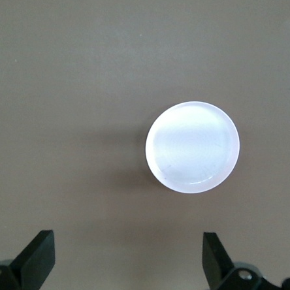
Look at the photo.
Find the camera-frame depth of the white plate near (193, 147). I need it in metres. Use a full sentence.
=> In camera coordinates, the white plate near (193, 147) has a depth of 0.511m.
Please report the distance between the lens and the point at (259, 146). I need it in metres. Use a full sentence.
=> In this image, the depth of the point at (259, 146) is roughly 0.513m.
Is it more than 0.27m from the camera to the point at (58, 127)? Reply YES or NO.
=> YES
